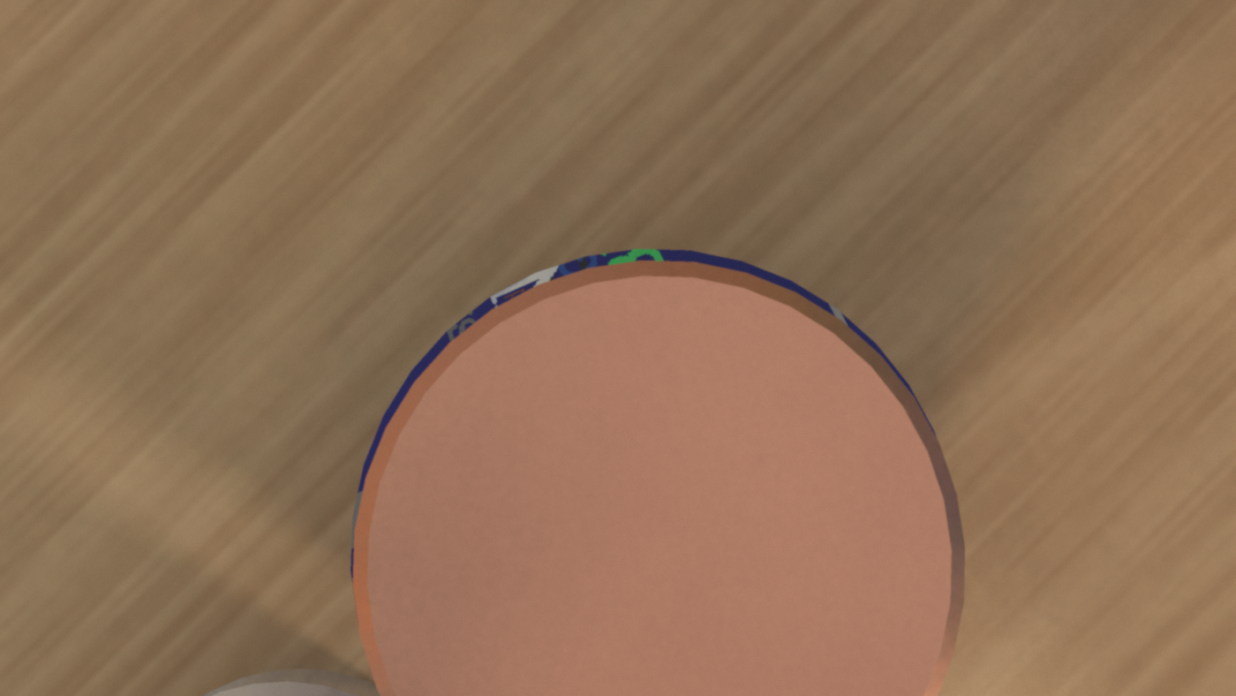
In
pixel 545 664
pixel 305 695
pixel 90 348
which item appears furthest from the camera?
pixel 90 348

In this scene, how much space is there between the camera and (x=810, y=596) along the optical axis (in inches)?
7.55

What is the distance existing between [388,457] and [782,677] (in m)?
0.052

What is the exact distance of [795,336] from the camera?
193 millimetres

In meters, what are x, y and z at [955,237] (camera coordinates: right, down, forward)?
(0.062, -0.020, 0.304)

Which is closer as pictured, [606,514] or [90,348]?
[606,514]

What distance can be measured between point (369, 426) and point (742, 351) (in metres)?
0.126

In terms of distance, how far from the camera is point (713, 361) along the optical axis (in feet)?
0.632

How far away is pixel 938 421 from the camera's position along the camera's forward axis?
0.303m

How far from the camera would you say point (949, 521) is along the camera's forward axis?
192mm

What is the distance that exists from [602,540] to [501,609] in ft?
0.047

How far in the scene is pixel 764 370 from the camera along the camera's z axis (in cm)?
19.3

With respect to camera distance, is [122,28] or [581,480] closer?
[581,480]

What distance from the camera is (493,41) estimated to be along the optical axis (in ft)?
1.001

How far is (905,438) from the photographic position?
192mm

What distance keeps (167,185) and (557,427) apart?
0.141 m

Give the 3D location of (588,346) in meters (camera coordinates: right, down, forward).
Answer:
(-0.003, 0.000, 0.193)

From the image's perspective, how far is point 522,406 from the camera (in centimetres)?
19.3

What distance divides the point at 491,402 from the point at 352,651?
0.406ft

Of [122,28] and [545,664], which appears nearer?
[545,664]

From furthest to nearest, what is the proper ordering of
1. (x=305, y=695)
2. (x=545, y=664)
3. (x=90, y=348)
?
(x=90, y=348) > (x=305, y=695) > (x=545, y=664)

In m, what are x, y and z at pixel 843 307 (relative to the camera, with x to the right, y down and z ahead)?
(0.041, -0.007, 0.304)

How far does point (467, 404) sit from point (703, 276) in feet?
0.103
